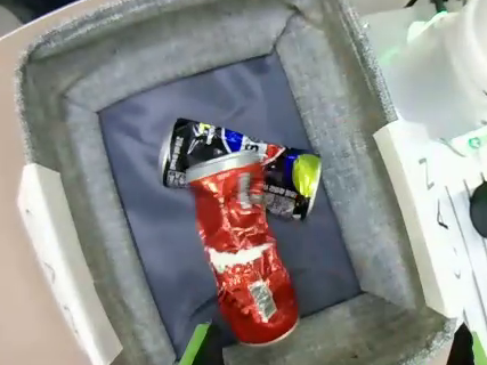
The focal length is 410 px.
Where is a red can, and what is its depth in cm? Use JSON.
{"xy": [257, 300], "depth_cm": 27.2}
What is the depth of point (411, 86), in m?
0.451
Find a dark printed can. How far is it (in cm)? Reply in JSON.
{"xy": [293, 169], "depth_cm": 28.5}
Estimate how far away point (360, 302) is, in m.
0.330
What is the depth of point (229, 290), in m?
0.269
